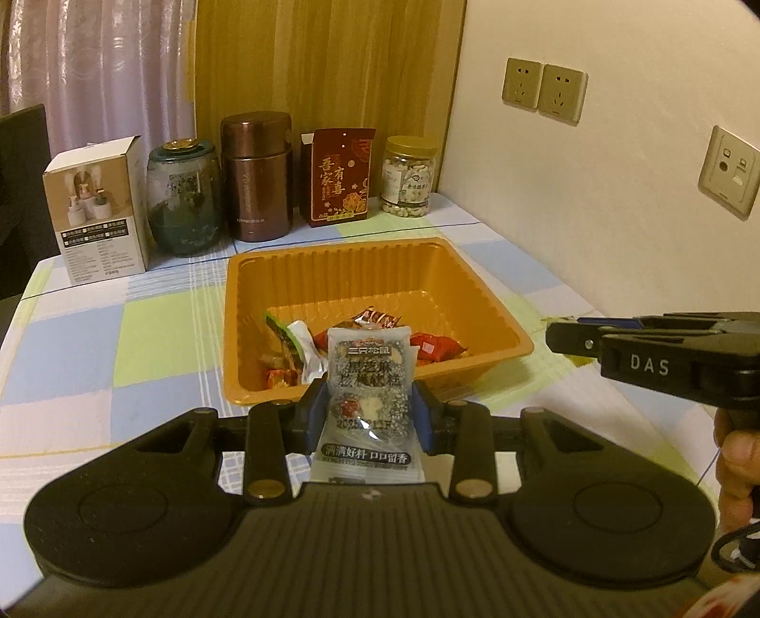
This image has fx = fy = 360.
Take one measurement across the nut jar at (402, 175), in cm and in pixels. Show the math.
Real span ~ 9.5 cm
Edges: (381, 173), (433, 180)
Span in pixels = sqrt((433 - 381)**2 + (180 - 173)**2) = 52 px
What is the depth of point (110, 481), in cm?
5.0
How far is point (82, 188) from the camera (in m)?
0.327
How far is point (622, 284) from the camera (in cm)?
42.6
